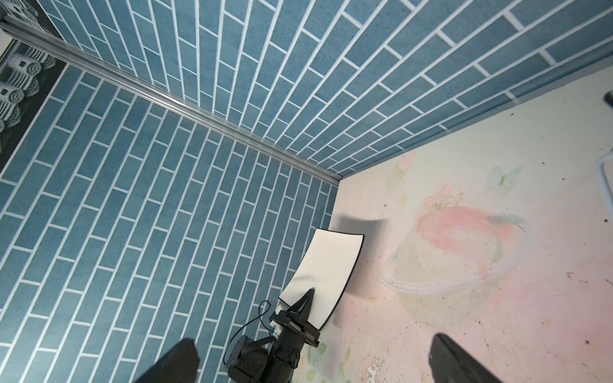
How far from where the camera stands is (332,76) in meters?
0.49

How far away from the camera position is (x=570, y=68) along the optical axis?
1.136 ft

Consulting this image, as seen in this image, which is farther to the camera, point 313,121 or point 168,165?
point 168,165

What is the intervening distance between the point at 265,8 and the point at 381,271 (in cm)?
50.6

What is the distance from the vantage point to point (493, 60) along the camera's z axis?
37.1 centimetres

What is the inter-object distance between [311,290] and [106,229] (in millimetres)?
554

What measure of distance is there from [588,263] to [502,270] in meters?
0.08

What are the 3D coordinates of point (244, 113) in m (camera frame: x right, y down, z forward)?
(-0.176, -0.205, 0.711)

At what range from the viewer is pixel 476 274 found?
34.5 centimetres

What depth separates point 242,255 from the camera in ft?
2.48

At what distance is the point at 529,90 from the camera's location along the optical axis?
39.4 centimetres

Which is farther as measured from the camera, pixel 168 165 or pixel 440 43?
pixel 168 165

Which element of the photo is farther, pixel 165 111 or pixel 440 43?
pixel 165 111

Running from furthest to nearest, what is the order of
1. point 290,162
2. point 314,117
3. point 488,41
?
1. point 290,162
2. point 314,117
3. point 488,41

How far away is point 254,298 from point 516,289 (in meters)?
0.65

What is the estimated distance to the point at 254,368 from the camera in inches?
16.96

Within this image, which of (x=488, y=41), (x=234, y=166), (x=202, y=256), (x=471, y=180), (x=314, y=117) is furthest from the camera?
(x=234, y=166)

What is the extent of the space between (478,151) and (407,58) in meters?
0.19

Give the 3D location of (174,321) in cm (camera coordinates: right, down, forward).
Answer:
(-36.4, 34.0, 65.1)

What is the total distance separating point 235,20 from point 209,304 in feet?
2.16

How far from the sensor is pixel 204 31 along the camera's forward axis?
489 millimetres

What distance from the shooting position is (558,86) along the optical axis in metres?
0.36

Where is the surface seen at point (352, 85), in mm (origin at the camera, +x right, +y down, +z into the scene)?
(94, -197, 499)
